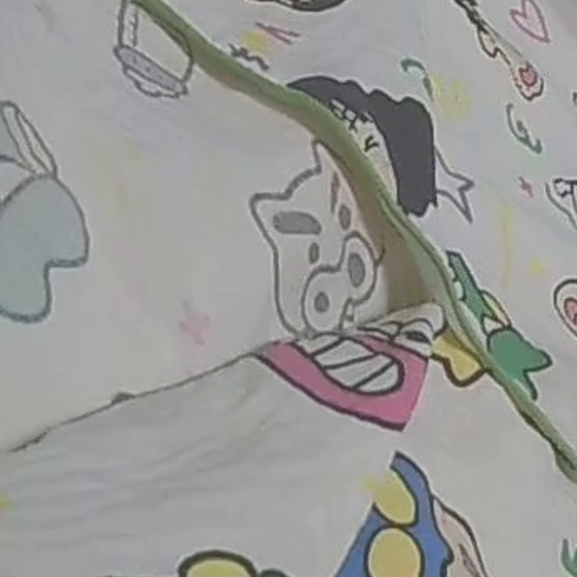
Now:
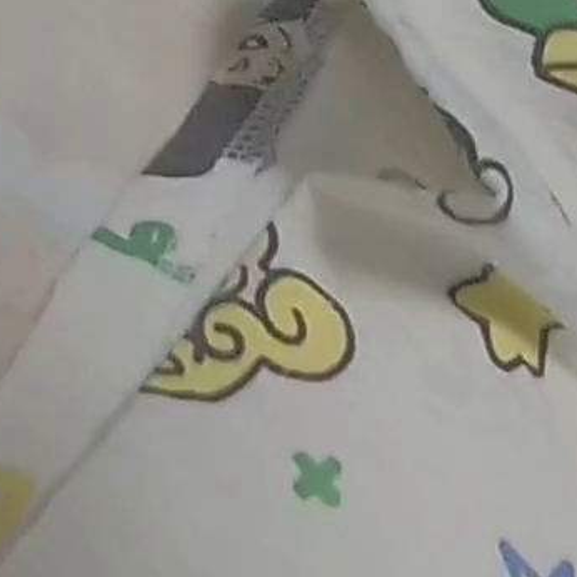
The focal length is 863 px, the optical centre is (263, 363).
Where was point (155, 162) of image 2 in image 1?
out of view
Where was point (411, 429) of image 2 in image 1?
out of view
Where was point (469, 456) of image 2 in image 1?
out of view
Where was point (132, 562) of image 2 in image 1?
out of view
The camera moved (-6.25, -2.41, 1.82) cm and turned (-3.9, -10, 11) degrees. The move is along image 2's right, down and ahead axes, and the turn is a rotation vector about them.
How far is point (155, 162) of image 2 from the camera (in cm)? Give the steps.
Same point in image 1: out of view, so can't triangulate
Estimated depth ~ 13.4 cm
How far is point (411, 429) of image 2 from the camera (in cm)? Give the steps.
Same point in image 1: out of view, so can't triangulate
Estimated depth ~ 12.4 cm
